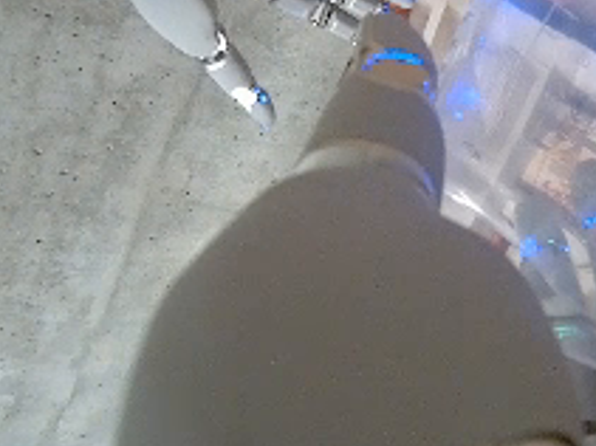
Query: How far is pixel [176, 9] from me, looking through this camera (cm)?
Result: 41.3 cm
Query: Depth check: which is nearer the camera, pixel [1, 88] or pixel [97, 359]?
Result: pixel [1, 88]
Query: Distance of pixel [148, 69] from camera < 60 cm?
Result: no
Query: Give the depth of pixel [326, 71] relative to the camera. (in cm)
Result: 108.2 cm
